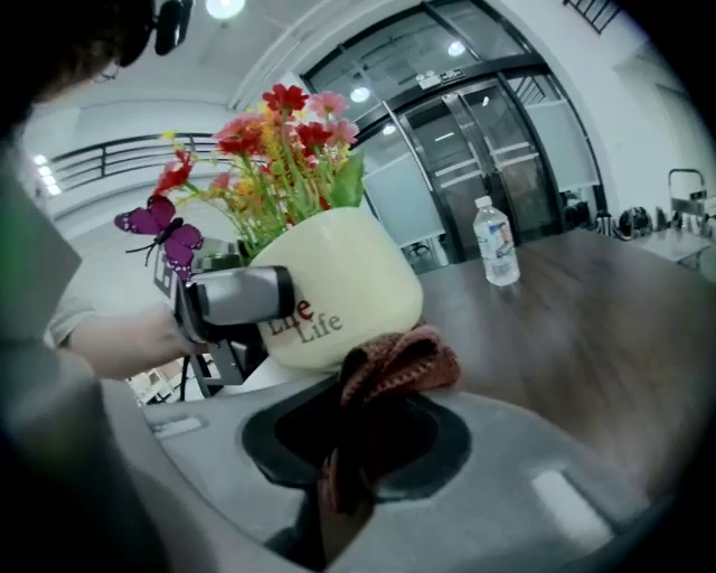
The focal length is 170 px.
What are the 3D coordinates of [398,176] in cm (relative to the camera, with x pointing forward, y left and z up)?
(214.7, -55.8, 163.4)

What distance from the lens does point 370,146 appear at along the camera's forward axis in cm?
210.3

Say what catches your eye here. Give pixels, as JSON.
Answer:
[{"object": "cream flower pot", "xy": [347, 274]}, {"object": "purple butterfly", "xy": [159, 233]}, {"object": "water bottle", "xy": [496, 243]}, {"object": "reddish-brown cloth", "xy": [394, 364]}, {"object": "dark table", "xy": [593, 325]}]

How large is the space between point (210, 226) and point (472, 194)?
14.118ft

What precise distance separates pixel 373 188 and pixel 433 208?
966 mm

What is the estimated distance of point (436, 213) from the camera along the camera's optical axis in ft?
7.02

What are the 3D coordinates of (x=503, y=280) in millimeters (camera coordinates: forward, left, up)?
(315, -325, 20)

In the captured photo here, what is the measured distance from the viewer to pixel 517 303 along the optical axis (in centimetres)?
25.0

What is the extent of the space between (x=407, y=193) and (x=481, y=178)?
1.03 metres

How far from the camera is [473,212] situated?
6.290ft

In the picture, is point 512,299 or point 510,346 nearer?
point 510,346

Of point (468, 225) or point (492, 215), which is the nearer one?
point (492, 215)

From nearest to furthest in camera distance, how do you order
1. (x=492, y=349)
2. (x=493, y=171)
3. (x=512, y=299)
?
(x=492, y=349), (x=512, y=299), (x=493, y=171)

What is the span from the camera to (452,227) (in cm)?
209.4

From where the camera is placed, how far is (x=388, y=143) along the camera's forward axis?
1.99 m

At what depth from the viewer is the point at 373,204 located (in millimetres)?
2493

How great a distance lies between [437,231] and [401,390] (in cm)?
258.5

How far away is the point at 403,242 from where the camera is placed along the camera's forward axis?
2.55m
